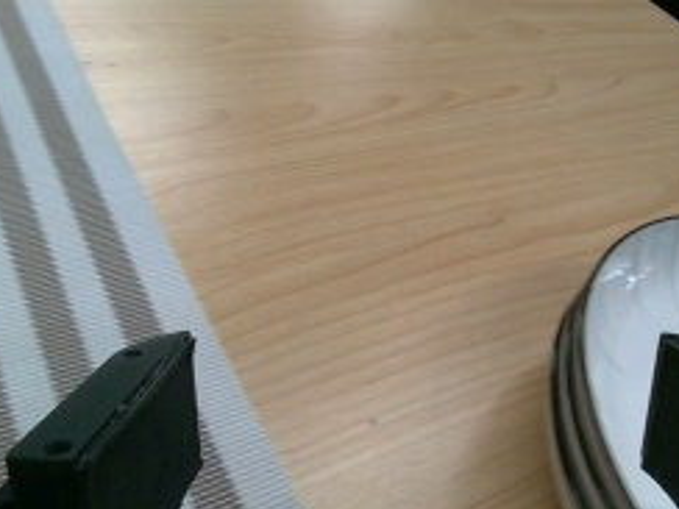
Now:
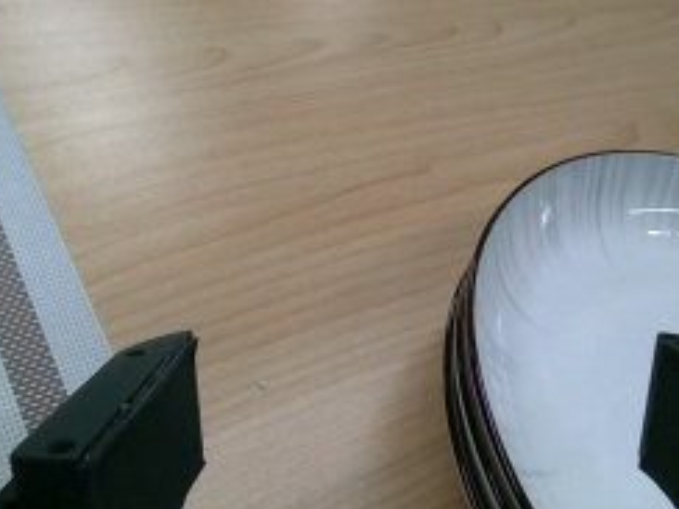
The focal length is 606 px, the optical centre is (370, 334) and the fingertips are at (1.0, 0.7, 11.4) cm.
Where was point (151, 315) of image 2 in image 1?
[270, 353]
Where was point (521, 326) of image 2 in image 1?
[610, 372]
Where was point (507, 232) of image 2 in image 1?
[601, 286]
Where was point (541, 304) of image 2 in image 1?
[625, 352]
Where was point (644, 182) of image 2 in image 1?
out of view
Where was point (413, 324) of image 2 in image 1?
[501, 366]
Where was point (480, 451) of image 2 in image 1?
[593, 477]
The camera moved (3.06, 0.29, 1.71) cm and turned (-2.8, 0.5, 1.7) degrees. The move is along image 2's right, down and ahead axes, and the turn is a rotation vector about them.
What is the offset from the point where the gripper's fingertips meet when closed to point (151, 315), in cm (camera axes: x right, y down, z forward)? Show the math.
In image 1: (270, 353)
Lens distortion: small
Without the rotation = (270, 353) rotated by (2.8, -0.5, -1.7) degrees = (265, 326)
Shift in x = 265 - 151 = 114 px
Pixels from centre = 265 - 370 = -105 px
Depth = (focal length * move right - pixels from centre * move ahead) / shift = (606 * 3.06 - (-105) * 1.71) / 114 = (1854.36 - (-179.55)) / 114 = 2033.91 / 114 = 17.8 cm
Right of the camera = (x - centre x) * depth / focal length = (151 - 370) * 17.8 / 606 = -6.4 cm
Down from the camera = (y - centre y) * depth / focal length = (315 - 334) * 17.8 / 606 = -0.6 cm
Offset = (right, down, depth) - fingertips = (-6.4, -0.6, 17.8) - (1.0, 0.7, 11.4) = (-7.4, -1.3, 6.4) cm
If I closed now, would that point be between the fingertips? no
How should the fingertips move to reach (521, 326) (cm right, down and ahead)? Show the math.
In image 1: (610, 372)
Lens distortion: small
Without the rotation = (610, 372) rotated by (2.8, -0.5, -1.7) degrees = (604, 335)
Shift in x = 604 - 521 = 83 px
Pixels from centre = 604 - 370 = 234 px
Depth = (focal length * move right - pixels from centre * move ahead) / shift = (606 * 3.06 - 234 * 1.71) / 83 = (1854.36 - 400.14) / 83 = 1454.22 / 83 = 17.5 cm
Right of the camera = (x - centre x) * depth / focal length = (521 - 370) * 17.5 / 606 = 4.4 cm
Down from the camera = (y - centre y) * depth / focal length = (326 - 334) * 17.5 / 606 = -0.2 cm
Offset = (right, down, depth) - fingertips = (4.4, -0.2, 17.5) - (1.0, 0.7, 11.4) = (3.4, -0.9, 6.1) cm
If I closed now, would that point be between the fingertips? no
